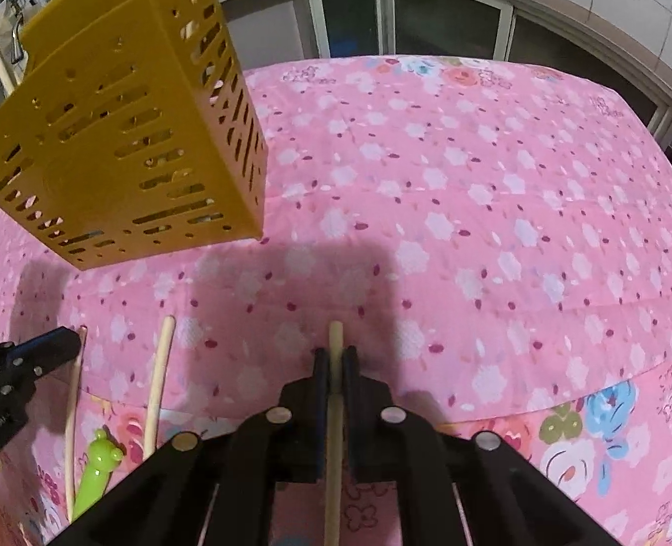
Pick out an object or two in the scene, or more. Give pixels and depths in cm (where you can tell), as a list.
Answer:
- green frog-topped utensil (96, 467)
- pink floral tablecloth (482, 197): 15.4 cm

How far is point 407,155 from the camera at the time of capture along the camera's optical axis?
0.564 feet

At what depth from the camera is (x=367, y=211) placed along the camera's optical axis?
0.510 feet

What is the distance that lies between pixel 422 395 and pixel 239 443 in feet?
0.263

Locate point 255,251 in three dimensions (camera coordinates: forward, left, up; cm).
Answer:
(15.3, 4.1, 1.1)

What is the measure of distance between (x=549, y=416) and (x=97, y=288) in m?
0.262

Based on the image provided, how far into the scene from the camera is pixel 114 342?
13.8 cm

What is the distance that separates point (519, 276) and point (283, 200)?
0.131m

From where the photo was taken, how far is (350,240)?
0.488 feet

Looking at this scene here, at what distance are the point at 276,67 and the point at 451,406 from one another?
294 mm

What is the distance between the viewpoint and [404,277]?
0.137m

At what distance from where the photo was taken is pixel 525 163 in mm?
164

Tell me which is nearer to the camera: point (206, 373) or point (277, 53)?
point (206, 373)

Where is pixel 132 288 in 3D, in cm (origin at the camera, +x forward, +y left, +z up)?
(15.2, 12.0, -0.9)

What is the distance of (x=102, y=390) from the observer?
126 millimetres

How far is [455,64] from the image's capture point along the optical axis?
22.1 cm

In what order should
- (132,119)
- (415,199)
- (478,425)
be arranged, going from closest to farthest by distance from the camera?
(132,119) → (478,425) → (415,199)

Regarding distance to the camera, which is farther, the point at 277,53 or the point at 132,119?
the point at 277,53
